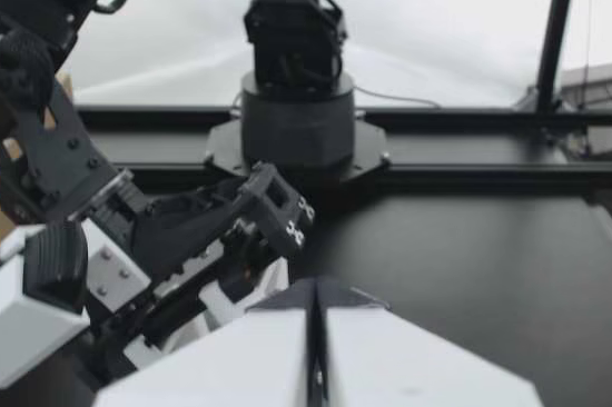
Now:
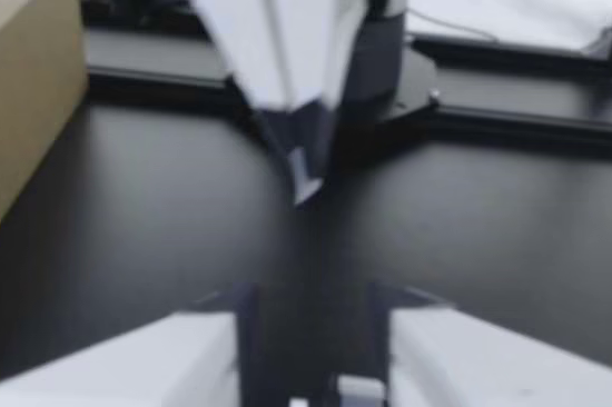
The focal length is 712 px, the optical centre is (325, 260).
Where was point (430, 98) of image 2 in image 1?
[382, 159]
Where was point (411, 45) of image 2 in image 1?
[361, 117]
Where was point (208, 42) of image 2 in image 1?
[190, 132]
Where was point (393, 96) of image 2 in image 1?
[350, 160]
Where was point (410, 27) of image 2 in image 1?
[358, 103]
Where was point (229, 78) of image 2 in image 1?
[209, 161]
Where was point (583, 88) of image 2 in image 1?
[519, 138]
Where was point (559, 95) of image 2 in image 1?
[498, 146]
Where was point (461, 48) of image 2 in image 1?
[407, 116]
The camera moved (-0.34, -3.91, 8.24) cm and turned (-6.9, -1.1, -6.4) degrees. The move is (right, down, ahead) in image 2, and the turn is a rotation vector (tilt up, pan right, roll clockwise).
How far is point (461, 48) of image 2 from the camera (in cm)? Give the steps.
In image 1: (407, 116)
Lens distortion: small
Without the rotation = (407, 116) rotated by (6.9, 1.1, 6.4) degrees = (445, 35)
Disparity in x = 445 - 461 = -16 px
Pixels from centre = 445 - 325 = 120 px
Depth = (focal length * move right - pixels from centre * move ahead) / disparity = (712 * (-0.34) - 120 * 8.24) / (-16) = (-242.08 - 988.8) / (-16) = -1230.88 / (-16) = 76.9 cm
